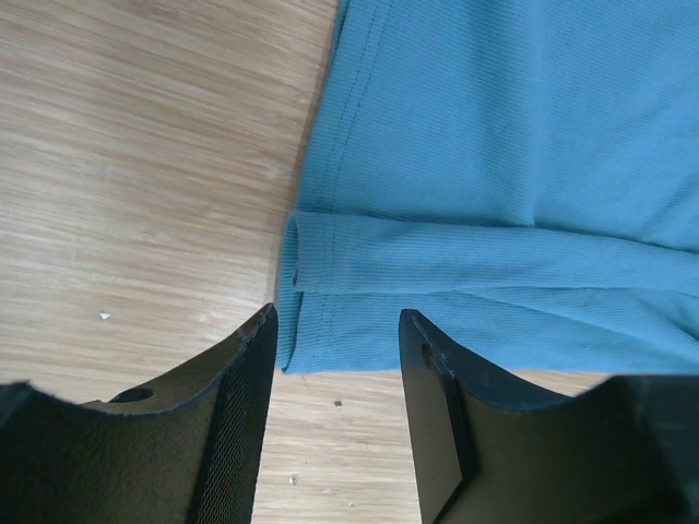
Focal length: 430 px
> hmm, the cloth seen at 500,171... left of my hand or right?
right
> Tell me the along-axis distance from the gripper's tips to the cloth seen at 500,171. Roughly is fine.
9 centimetres
